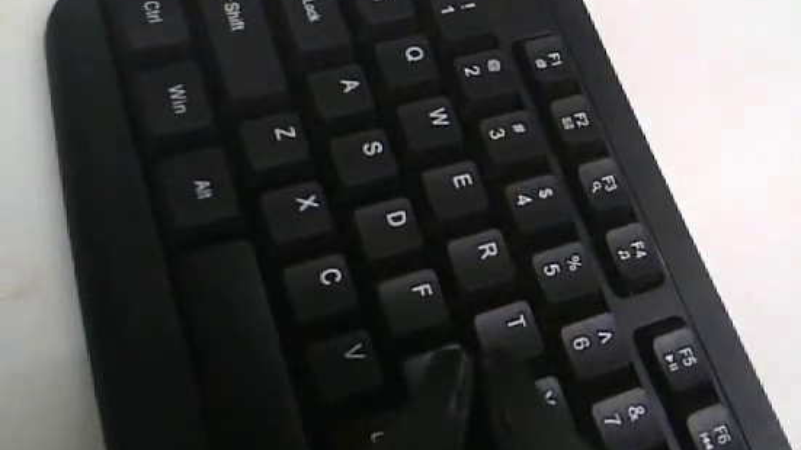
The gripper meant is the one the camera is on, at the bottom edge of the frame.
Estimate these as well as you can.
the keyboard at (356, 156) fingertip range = 8.3cm
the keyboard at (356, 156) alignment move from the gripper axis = 2.7cm left; 3.1cm up
